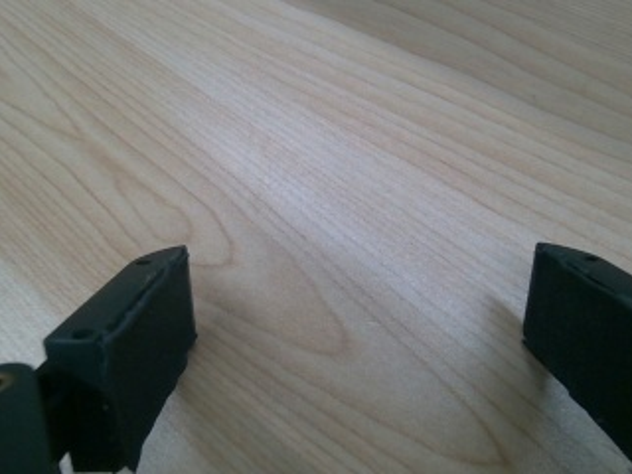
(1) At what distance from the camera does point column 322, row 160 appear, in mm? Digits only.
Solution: 127
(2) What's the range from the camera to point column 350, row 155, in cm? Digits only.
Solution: 12.8
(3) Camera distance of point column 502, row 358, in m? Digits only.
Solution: 0.098
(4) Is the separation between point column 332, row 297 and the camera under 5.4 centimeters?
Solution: No
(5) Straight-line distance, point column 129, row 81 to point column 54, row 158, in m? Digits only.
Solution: 0.036
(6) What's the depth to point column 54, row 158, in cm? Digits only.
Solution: 12.8
